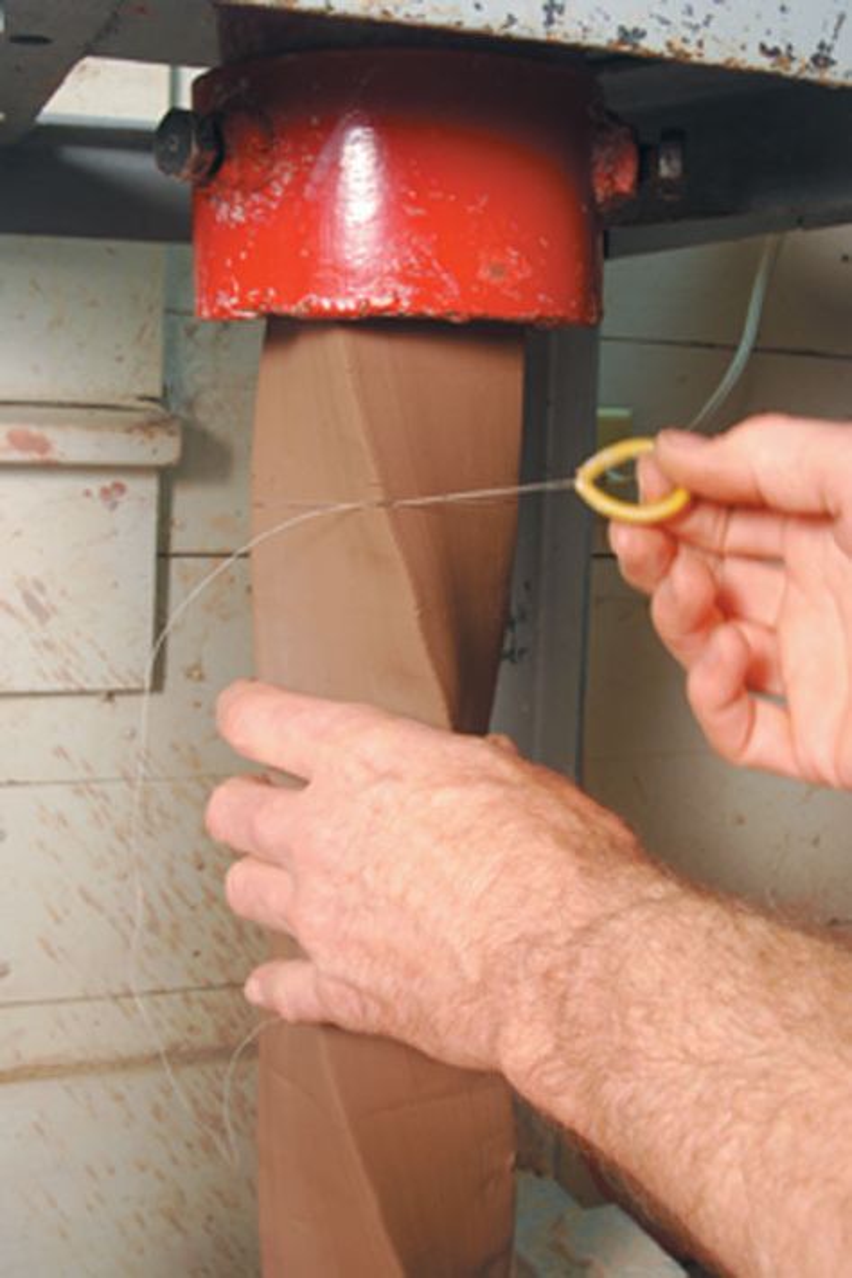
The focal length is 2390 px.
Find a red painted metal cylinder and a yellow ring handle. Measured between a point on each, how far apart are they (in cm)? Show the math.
Red painted metal cylinder: at (399, 189), depth ≈ 89.6 cm
Yellow ring handle: at (617, 504), depth ≈ 88.6 cm
Difference in the image plane ≈ 14.4 cm
Depth difference = 89.6 − 88.6 = 1.0 cm
Total distance = √(difference in the image plane² + depth difference²) = √(14.4² + 1.0²) = 14.4 cm
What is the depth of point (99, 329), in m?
1.300
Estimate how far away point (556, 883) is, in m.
0.887
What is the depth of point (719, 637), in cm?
92.2
